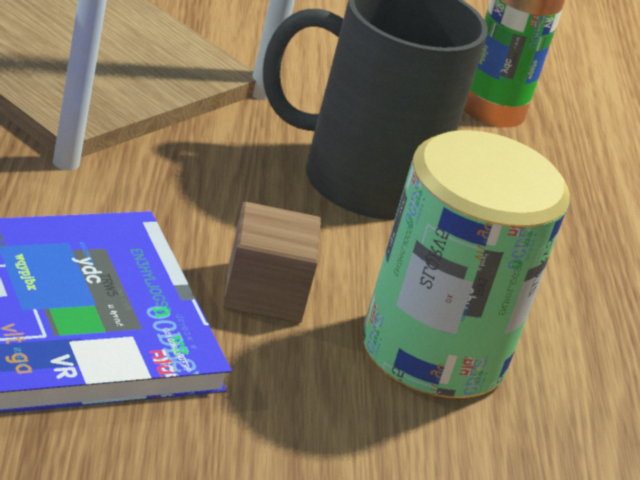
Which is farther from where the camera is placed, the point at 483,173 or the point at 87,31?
the point at 87,31

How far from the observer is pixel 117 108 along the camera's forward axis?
0.932m

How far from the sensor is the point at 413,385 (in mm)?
799

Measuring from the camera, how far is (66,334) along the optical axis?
0.762 meters

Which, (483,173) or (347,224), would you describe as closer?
(483,173)

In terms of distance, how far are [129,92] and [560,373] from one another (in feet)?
0.959

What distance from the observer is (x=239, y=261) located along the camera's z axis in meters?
0.808

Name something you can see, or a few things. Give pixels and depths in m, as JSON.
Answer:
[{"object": "mug", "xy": [380, 93], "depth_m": 0.878}, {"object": "block", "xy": [272, 262], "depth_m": 0.807}]

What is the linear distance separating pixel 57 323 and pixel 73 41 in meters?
0.162

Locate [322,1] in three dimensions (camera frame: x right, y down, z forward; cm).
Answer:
(0.2, -15.8, 111.9)

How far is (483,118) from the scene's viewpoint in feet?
3.384

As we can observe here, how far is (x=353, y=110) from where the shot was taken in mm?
891

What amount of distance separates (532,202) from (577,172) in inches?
10.30

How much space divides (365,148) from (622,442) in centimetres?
20.9

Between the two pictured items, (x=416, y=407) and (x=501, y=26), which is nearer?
(x=416, y=407)

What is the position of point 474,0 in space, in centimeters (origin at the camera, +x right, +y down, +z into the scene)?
(10.7, -16.6, 117.2)

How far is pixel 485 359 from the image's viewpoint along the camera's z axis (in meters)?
0.791

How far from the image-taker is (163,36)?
101.0cm
